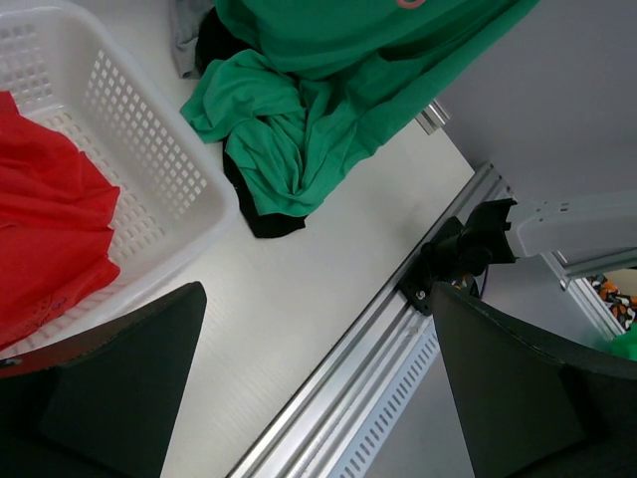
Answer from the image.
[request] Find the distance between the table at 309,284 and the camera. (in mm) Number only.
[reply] 512
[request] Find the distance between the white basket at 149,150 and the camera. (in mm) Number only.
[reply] 401
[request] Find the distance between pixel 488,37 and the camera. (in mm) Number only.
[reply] 395
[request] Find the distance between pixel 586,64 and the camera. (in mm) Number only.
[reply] 614
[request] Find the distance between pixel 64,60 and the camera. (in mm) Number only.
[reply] 383
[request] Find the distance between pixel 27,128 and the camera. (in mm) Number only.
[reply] 327
